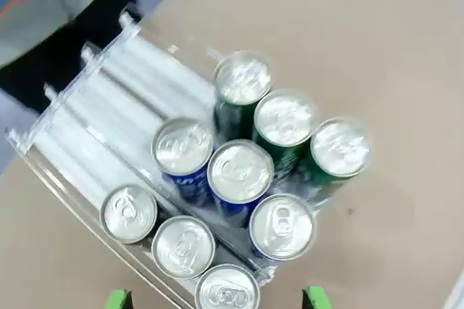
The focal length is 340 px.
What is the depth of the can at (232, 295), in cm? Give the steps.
Physical size ~ 5.2 cm
Opposite edges: (194, 295), (259, 295)
Apparent size = 259 - 194 = 65 px
Depth = focal length * physical size / apparent size = 340 * 5.2 / 65 = 27.2 cm
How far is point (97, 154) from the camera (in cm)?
42.4
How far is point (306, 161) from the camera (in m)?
0.29
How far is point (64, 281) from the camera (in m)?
0.39
